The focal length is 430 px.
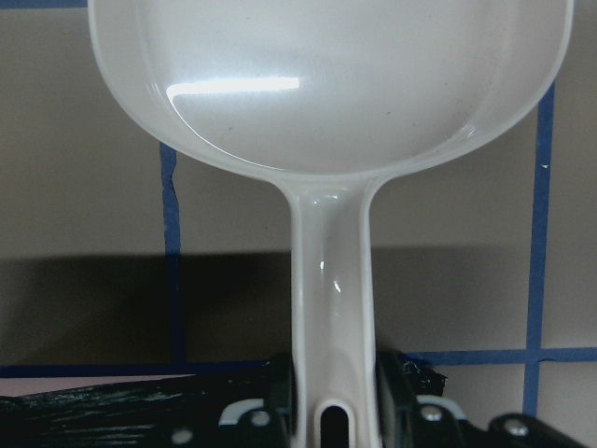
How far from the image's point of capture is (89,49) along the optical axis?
0.882 feet

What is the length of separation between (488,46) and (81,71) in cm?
24.2

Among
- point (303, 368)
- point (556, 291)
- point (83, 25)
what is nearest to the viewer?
point (303, 368)

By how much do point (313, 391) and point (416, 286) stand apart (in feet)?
0.50

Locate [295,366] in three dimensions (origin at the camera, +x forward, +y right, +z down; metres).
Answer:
(0.151, -0.002, 0.049)

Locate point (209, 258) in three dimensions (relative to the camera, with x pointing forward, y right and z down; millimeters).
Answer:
(284, -60, 22)

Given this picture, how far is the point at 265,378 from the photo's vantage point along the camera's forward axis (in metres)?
0.15

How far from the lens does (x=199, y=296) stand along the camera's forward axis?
0.29 m

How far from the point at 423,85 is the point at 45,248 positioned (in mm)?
257

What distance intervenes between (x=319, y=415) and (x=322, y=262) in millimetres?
55

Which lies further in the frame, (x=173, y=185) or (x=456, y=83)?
(x=173, y=185)

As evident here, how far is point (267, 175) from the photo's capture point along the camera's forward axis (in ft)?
0.59

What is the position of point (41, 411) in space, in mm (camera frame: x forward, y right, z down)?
(221, -133, 96)

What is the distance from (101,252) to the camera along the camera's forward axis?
284mm

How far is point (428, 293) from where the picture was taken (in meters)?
0.29

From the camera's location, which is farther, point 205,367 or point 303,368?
point 205,367

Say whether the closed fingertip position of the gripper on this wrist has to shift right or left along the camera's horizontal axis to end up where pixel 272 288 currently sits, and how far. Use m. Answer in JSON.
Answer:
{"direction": "left", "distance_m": 0.030}

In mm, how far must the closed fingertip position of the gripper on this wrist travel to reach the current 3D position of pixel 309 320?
23

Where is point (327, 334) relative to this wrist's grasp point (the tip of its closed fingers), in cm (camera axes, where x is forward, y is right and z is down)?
(0.2, -0.2, -1.6)

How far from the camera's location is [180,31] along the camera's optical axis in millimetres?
234

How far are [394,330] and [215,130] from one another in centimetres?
17.3

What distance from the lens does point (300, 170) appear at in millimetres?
236

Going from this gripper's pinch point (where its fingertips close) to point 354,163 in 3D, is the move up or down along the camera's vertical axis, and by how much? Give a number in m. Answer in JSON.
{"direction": "up", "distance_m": 0.091}

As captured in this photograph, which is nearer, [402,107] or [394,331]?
[402,107]

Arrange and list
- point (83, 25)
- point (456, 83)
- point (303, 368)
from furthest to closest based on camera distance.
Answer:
point (83, 25)
point (456, 83)
point (303, 368)

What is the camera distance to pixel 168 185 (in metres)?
0.28

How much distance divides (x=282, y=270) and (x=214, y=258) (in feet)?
0.15
